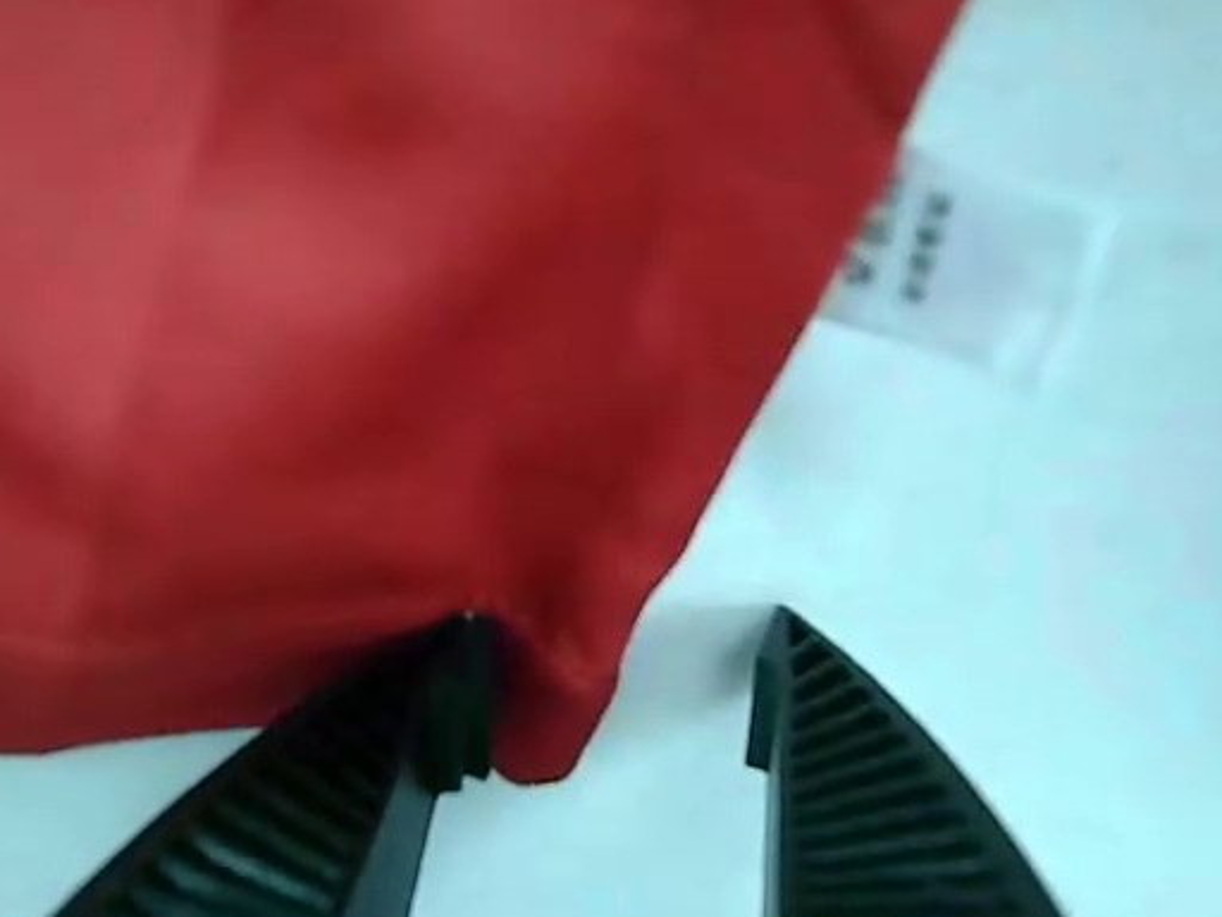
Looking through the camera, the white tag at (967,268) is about 11 cm away.
